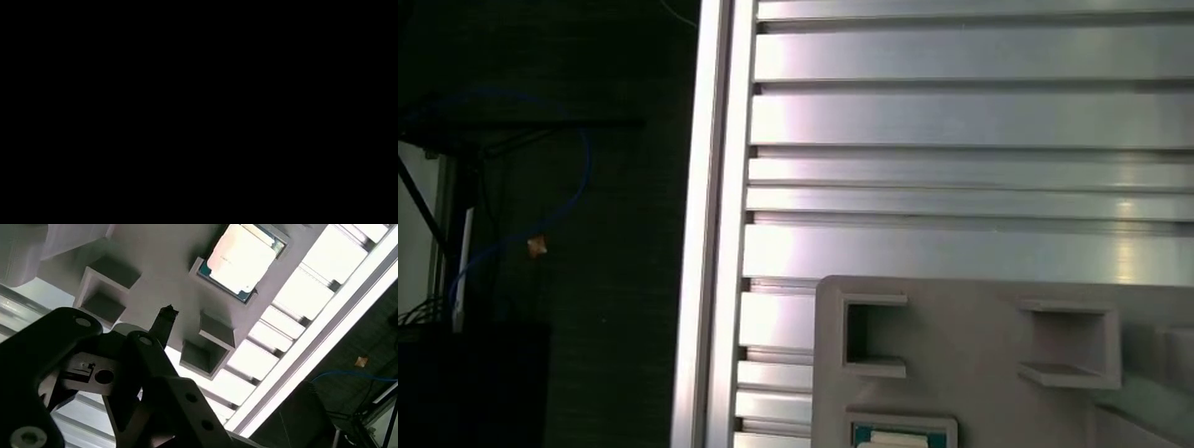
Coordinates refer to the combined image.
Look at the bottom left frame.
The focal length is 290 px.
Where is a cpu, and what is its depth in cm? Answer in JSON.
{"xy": [242, 249], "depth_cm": 21.6}
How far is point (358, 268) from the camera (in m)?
0.24
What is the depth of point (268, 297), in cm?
25.1
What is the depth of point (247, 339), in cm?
28.1
